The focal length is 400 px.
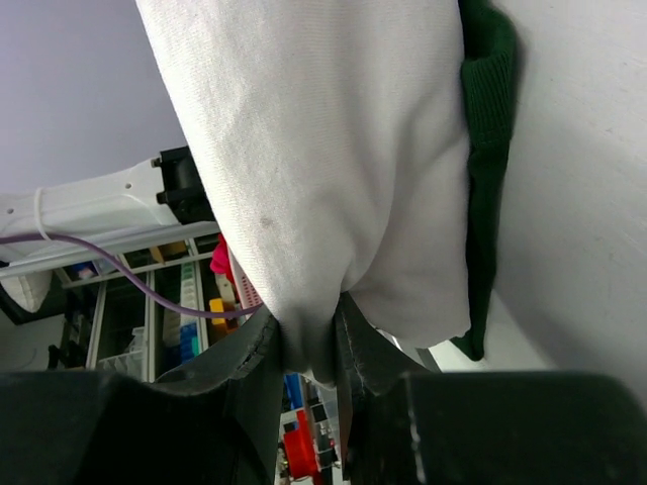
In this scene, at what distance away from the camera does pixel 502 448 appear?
0.098 feet

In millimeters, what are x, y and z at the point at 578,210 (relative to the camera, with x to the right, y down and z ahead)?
(61, -8, 96)

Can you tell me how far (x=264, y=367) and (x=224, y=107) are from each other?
0.07m

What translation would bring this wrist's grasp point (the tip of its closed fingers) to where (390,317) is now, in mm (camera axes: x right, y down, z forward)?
(31, 9, 9)

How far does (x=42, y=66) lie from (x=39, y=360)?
270.4 cm

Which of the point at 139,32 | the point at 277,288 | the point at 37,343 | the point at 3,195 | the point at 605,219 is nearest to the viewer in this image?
the point at 605,219

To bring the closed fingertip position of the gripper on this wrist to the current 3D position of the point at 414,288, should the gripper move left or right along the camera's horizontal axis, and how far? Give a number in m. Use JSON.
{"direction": "right", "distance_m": 0.040}

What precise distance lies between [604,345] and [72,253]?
2.495 feet

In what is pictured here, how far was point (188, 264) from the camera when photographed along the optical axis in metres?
2.83

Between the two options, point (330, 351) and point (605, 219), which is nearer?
point (605, 219)

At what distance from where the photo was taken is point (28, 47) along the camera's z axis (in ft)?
1.88

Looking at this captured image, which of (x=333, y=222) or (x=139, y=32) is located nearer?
(x=333, y=222)

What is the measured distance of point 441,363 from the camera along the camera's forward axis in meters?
0.20

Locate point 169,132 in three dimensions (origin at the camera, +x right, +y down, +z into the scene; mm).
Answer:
(-280, -202, 714)

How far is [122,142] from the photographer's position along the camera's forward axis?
70.4cm

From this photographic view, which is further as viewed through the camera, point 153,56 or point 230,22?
point 153,56

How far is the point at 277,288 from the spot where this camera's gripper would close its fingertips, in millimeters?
34

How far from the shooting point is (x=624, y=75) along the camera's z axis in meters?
0.08

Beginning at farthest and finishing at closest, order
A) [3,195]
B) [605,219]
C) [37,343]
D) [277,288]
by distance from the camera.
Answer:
[37,343]
[3,195]
[277,288]
[605,219]

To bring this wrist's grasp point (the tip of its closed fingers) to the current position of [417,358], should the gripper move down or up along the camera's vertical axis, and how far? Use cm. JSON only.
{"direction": "down", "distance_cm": 4.3}

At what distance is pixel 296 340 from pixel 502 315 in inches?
2.81

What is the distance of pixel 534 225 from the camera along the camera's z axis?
0.11 metres

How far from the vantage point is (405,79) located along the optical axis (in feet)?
0.38

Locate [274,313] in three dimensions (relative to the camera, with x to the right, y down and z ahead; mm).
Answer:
(-14, 19, 113)

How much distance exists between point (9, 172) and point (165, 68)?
778mm

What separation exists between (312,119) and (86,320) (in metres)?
3.32

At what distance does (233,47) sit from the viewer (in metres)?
0.10
